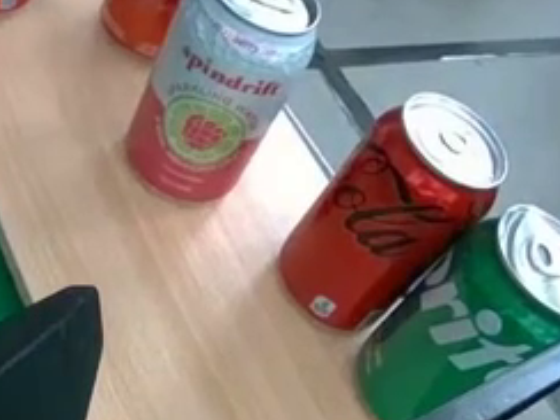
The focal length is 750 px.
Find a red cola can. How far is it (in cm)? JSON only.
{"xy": [414, 187], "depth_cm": 31.6}
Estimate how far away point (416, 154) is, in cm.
31.5
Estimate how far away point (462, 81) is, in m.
2.319
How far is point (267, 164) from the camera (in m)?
0.445
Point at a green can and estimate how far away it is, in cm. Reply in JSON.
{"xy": [510, 294], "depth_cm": 29.1}
